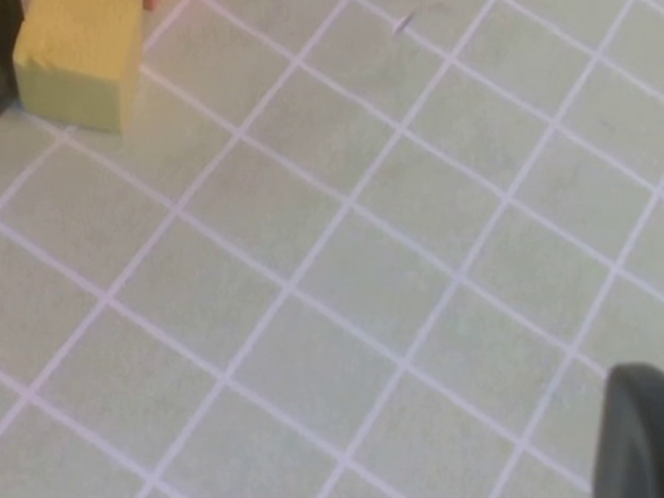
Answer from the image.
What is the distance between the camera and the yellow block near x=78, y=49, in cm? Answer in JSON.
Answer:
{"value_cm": 32.0}
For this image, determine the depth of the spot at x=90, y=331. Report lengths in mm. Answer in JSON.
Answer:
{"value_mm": 323}
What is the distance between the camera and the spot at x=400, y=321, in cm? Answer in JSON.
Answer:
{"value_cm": 34.7}
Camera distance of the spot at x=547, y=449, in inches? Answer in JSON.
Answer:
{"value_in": 13.4}
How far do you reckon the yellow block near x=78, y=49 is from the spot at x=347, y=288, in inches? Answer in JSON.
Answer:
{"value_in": 4.9}
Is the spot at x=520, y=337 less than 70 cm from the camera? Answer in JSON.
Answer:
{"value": true}
